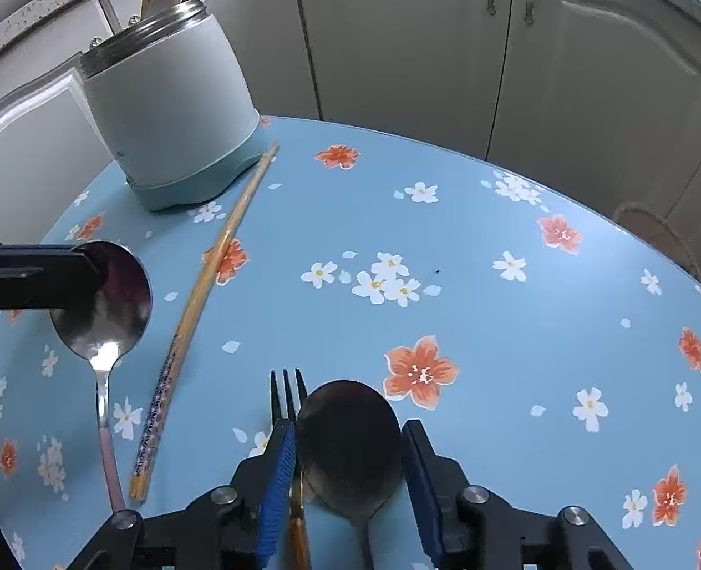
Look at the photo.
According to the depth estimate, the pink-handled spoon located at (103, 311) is 94 millimetres from the camera.
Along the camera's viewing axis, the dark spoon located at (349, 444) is 111 millimetres out.
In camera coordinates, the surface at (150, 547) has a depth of 50 millimetres.
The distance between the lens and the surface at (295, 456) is 113 millimetres.
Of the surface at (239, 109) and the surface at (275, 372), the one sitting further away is the surface at (239, 109).
